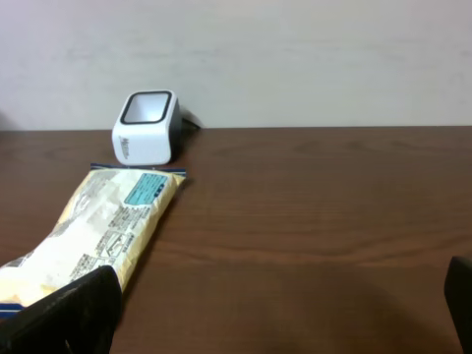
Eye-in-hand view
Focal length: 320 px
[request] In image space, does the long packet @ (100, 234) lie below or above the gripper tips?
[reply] above
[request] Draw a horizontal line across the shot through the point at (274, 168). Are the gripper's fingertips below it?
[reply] yes
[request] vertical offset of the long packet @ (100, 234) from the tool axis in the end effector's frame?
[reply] down: 11.7 cm
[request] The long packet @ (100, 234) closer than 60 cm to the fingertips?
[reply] yes
